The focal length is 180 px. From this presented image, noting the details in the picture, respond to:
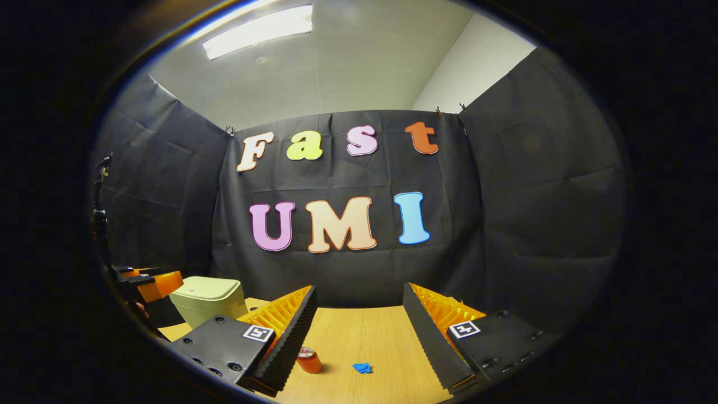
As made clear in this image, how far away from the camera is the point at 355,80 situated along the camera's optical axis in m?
1.623

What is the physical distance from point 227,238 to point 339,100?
217.9 centimetres

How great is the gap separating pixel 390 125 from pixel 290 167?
71.4 centimetres

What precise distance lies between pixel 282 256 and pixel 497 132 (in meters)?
1.449

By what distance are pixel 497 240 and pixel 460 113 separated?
1117 mm

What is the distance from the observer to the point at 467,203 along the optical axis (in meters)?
0.886

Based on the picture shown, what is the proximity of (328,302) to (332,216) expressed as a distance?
50.4 cm

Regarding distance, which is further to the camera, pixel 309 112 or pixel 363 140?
pixel 309 112

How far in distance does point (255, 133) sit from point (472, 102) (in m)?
1.649

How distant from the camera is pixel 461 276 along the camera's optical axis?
82.1 cm

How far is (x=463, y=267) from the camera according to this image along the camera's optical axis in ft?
2.718

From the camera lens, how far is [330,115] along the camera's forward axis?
1102 mm

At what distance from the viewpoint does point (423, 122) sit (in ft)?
3.472

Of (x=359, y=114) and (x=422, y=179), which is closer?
(x=422, y=179)

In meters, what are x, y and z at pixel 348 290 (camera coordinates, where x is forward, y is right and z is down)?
(0.852, -0.035, 0.390)

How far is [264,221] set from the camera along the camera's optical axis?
37.44 inches

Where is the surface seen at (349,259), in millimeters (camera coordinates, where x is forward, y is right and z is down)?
(879, -26, 214)

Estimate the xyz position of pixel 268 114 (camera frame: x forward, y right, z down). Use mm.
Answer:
(1893, -1168, -1615)

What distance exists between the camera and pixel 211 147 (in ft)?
3.067

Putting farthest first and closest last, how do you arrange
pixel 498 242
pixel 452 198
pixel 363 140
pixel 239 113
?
pixel 239 113
pixel 363 140
pixel 452 198
pixel 498 242

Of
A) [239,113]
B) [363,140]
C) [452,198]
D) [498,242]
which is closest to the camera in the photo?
[498,242]

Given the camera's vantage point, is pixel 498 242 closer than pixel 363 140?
Yes

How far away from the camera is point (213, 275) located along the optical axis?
0.877 m
